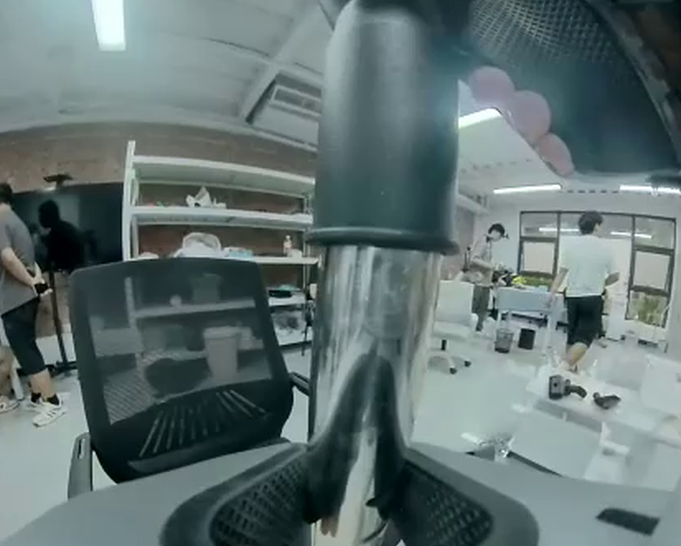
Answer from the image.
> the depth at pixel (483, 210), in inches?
The camera is 234.6 in from pixel (483, 210).
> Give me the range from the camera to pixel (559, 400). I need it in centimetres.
Roughly 92.3 cm.
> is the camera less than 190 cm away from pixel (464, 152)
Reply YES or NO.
NO
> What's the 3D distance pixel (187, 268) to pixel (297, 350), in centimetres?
About 232.4 cm.
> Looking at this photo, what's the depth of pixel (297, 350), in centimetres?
273.1 cm.
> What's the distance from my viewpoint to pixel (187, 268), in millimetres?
The depth is 591 mm.
